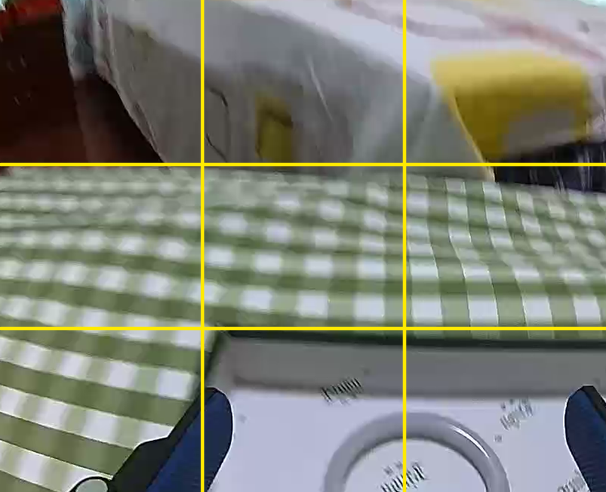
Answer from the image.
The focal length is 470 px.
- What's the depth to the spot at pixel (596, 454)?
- 0.077 meters.
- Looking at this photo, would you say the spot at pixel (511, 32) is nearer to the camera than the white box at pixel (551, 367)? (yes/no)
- No.
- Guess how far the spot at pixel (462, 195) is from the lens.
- 0.324 meters.
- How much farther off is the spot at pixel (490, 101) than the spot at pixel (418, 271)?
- 0.097 meters.
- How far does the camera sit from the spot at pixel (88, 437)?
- 0.176 meters.
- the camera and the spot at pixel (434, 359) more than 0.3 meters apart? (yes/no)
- No.
